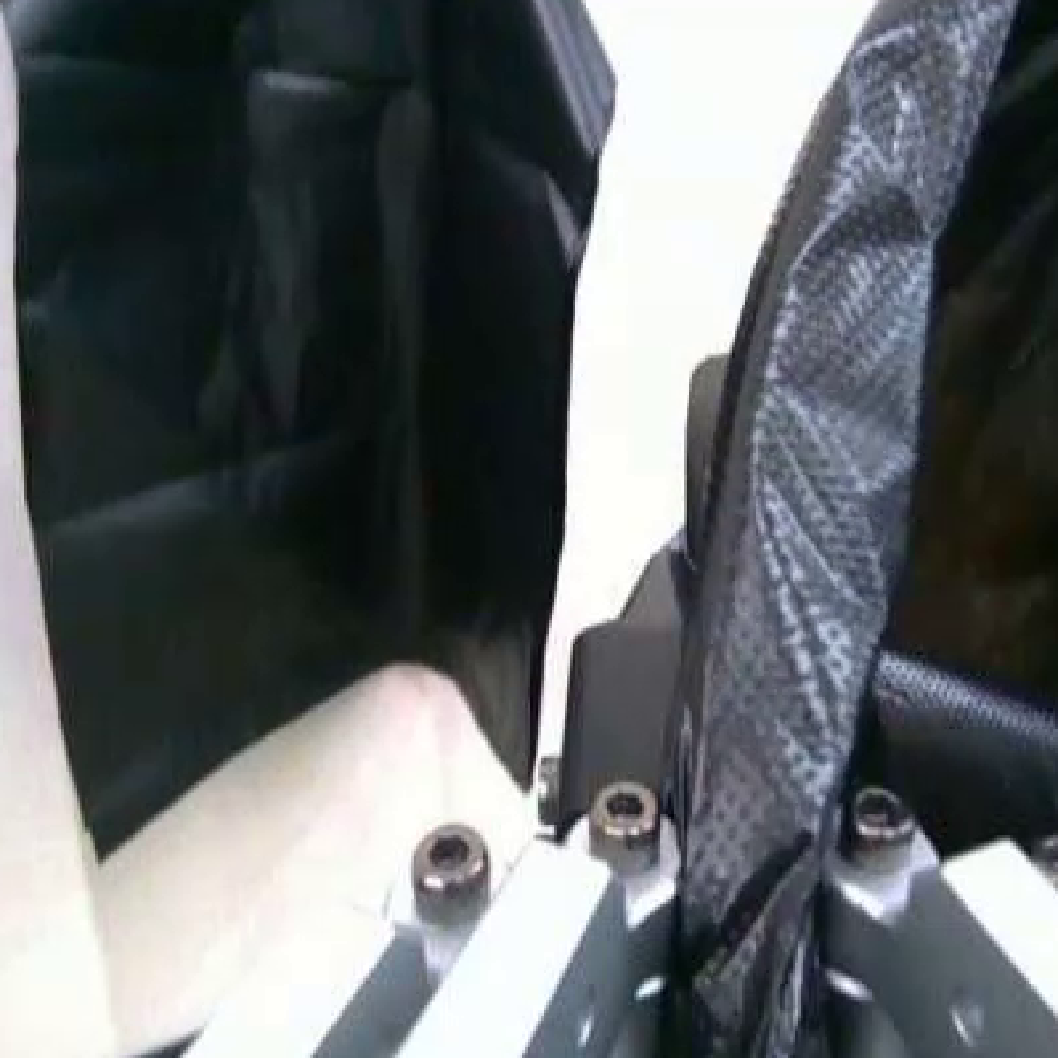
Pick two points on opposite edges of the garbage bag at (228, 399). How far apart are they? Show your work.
Physical size ~ 20.9 cm
Endpoints: (22, 410), (565, 382)
Size in the image = sqrt((565 - 22)**2 + (410 - 382)**2) = 544 px
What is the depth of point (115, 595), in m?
0.355
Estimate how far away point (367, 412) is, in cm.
45.0
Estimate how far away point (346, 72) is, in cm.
37.5
